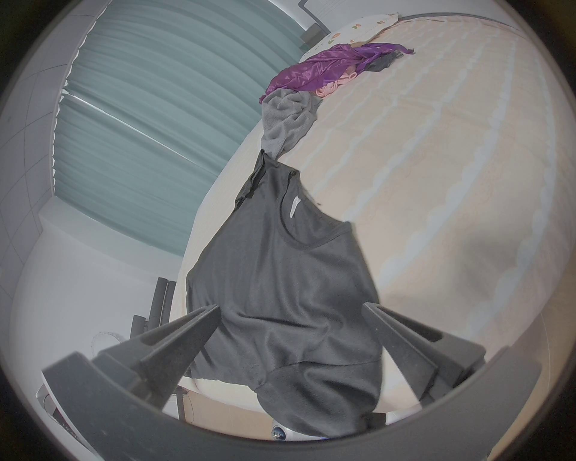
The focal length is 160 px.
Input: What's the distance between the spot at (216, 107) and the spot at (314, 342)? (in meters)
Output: 1.744 m
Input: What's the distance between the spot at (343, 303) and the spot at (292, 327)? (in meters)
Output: 0.066 m
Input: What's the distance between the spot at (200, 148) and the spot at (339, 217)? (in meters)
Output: 1.735 m
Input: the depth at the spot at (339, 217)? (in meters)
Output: 0.182 m
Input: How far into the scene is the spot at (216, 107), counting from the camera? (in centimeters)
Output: 113.0 cm
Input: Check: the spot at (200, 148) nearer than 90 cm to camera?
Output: No
